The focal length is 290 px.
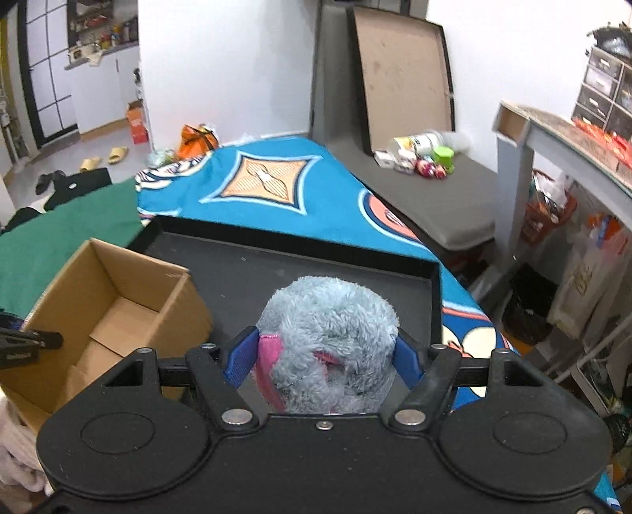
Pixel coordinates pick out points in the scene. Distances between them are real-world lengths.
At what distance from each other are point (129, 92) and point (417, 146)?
251.1 centimetres

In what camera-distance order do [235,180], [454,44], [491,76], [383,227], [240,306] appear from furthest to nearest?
[454,44]
[491,76]
[235,180]
[383,227]
[240,306]

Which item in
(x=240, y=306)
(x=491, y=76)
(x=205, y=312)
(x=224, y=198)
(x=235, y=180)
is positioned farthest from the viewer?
(x=491, y=76)

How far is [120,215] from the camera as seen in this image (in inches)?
17.99

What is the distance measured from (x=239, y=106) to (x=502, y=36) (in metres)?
1.31

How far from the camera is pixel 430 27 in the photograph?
0.67m

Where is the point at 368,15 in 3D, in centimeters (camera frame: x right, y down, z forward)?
(11.5, -64.9, 57.7)

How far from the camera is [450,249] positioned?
467 millimetres

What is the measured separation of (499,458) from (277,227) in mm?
430

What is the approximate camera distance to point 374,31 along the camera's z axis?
0.61 metres

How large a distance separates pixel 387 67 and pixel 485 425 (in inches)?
33.52

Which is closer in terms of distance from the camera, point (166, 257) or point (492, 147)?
point (166, 257)

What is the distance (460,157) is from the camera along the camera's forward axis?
2.558ft

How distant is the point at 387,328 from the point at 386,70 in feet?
2.60

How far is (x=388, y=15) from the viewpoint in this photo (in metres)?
0.60

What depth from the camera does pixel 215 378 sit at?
0.07 metres

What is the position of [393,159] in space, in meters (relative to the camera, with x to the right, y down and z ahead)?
(0.166, -0.243, 0.676)

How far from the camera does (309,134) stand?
5.699 ft

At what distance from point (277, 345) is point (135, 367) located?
5.6 centimetres

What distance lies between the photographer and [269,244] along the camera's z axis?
393mm

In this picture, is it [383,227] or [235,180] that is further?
[235,180]

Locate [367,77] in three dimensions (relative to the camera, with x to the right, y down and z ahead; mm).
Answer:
(109, -468, 647)

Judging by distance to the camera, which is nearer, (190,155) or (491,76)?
(491,76)
